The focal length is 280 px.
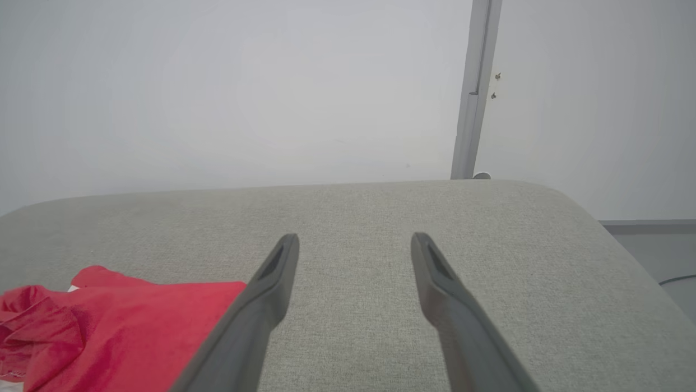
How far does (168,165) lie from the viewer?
2.174ft

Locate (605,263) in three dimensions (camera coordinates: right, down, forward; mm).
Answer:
(279, 74, 289)

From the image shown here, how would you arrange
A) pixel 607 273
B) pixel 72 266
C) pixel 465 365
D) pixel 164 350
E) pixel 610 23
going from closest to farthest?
pixel 465 365 < pixel 164 350 < pixel 607 273 < pixel 72 266 < pixel 610 23

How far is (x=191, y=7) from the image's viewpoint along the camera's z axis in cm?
49.2

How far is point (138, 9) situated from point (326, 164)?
46.8 centimetres

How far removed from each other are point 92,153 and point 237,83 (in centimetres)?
42.7

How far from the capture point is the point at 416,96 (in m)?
0.57

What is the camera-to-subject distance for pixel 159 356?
206mm

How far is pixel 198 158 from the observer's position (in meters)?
0.65

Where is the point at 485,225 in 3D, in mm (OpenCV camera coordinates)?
(177, 38, 353)

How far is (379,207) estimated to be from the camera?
0.40 metres

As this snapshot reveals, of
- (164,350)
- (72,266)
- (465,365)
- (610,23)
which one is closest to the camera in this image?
(465,365)

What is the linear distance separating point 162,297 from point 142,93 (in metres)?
0.53

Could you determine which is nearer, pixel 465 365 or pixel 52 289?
pixel 465 365

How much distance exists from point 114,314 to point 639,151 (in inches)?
40.88

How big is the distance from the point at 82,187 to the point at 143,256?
56.3 cm

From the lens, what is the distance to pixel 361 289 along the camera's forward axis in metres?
0.28

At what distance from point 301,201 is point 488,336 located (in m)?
0.38

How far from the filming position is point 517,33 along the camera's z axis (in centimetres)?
54.6

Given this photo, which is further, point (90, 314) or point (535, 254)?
point (535, 254)

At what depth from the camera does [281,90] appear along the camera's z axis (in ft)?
1.88

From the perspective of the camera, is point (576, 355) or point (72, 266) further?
point (72, 266)

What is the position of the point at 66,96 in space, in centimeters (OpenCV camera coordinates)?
(-62.5, -22.0, 58.5)
